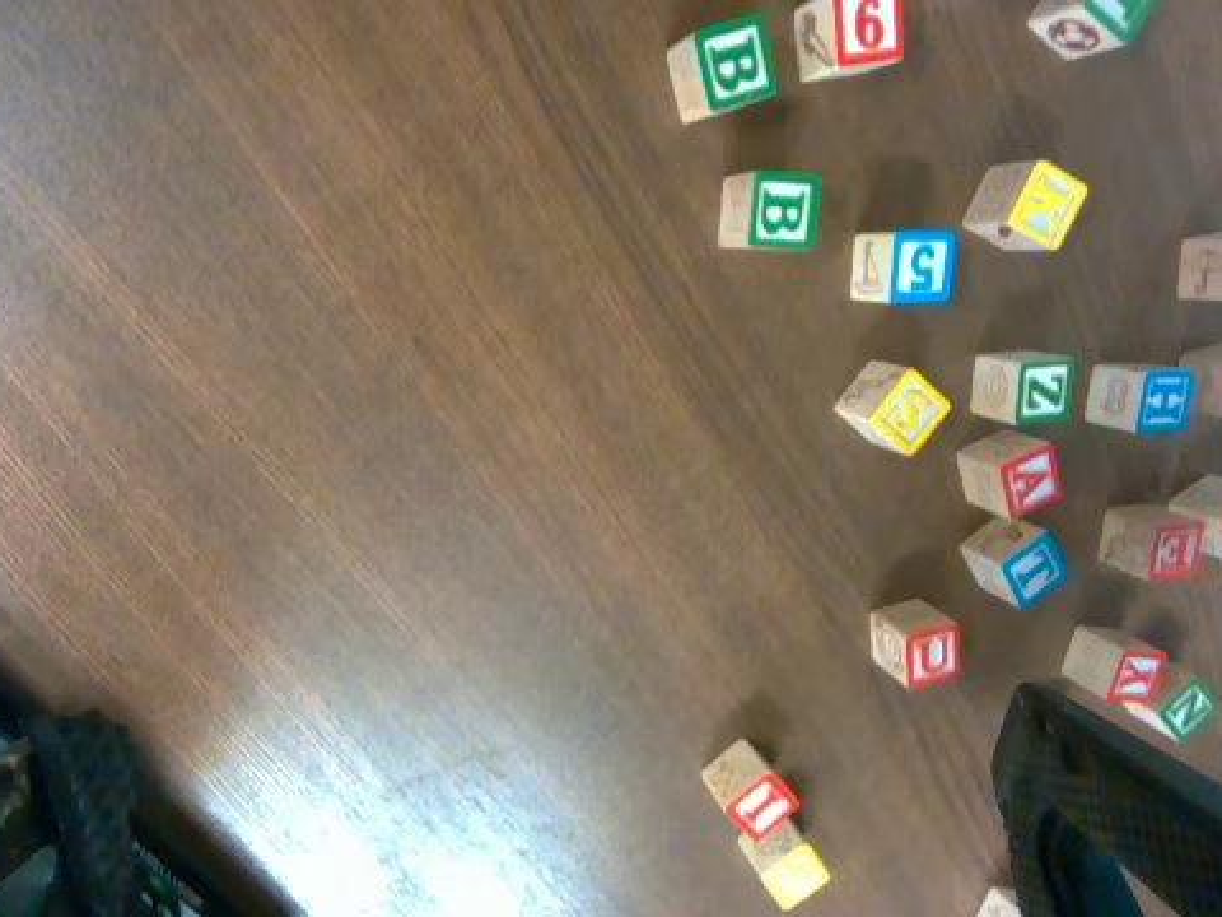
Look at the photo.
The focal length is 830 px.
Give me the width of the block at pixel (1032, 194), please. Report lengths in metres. I'd say 0.043 metres.
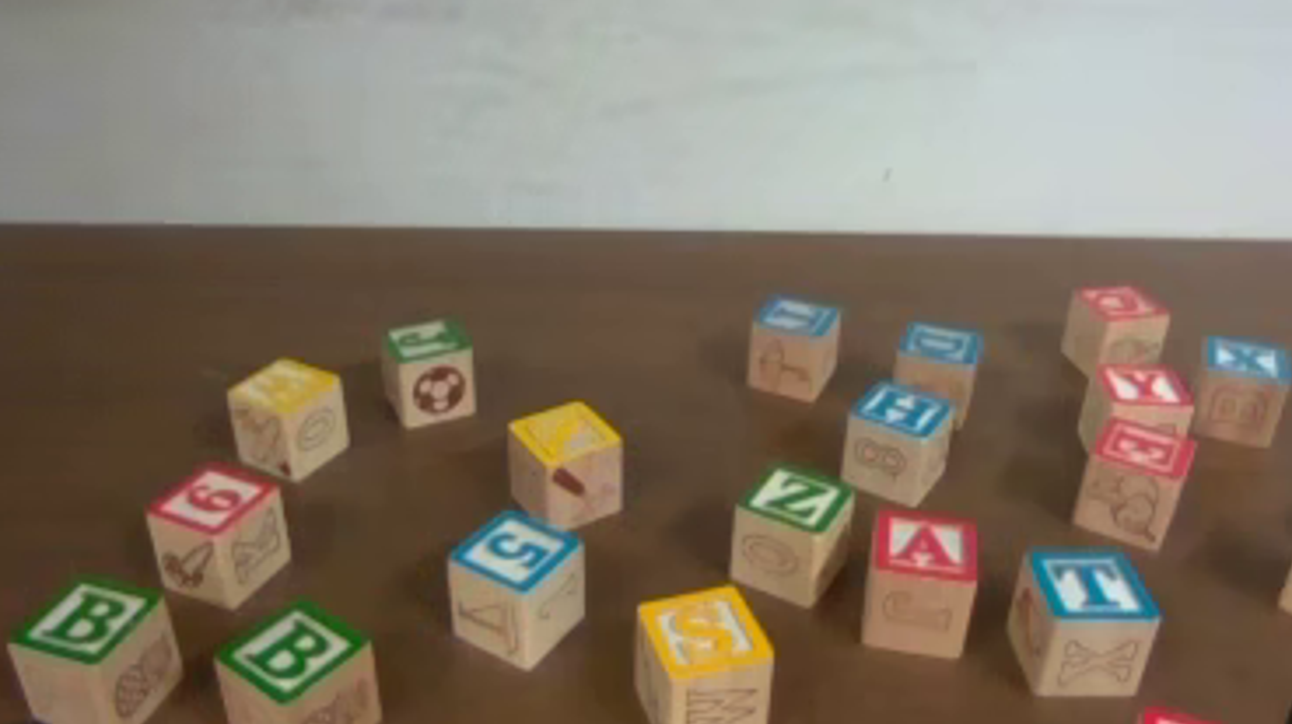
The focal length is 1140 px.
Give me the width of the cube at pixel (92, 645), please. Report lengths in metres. I'd say 0.044 metres.
